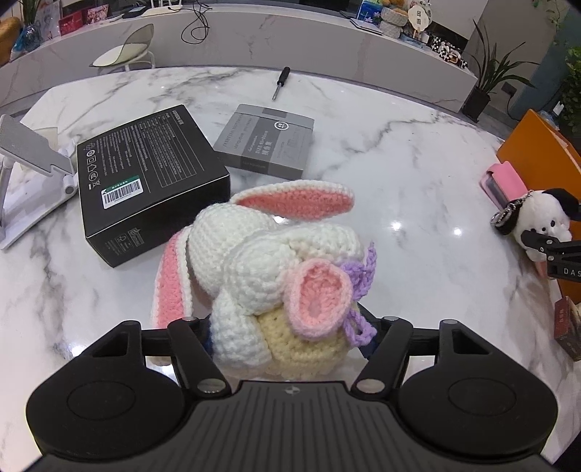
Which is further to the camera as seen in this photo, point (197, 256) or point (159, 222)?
point (159, 222)

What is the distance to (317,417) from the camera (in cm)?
5.1

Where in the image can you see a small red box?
[568,327]

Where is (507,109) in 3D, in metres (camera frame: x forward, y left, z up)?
(1.578, -1.856, 1.155)

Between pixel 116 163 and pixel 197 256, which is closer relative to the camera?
pixel 197 256

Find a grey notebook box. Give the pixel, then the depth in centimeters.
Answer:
[269,142], 23.3 centimeters

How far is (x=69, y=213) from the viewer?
17.8 cm

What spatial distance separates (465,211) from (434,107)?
59.41 inches

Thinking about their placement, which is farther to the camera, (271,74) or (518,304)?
(271,74)

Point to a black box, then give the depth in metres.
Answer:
(145, 174), 0.156 metres

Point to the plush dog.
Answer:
[541, 222]

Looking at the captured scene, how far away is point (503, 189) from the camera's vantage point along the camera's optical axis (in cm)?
27.2

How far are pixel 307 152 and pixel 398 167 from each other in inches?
4.37

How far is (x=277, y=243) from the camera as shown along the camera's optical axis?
10.1cm

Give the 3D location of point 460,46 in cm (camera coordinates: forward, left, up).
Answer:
(118.8, -111.7, 131.3)

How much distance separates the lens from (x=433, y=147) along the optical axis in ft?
1.048

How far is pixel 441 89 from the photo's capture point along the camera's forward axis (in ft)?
4.174

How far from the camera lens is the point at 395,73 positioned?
1214mm

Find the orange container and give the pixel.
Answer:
[537, 145]

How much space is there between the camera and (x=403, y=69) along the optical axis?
1187mm

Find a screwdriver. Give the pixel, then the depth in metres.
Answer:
(280, 82), 0.319 metres

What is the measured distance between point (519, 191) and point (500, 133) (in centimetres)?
190.2

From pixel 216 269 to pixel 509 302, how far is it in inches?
11.10
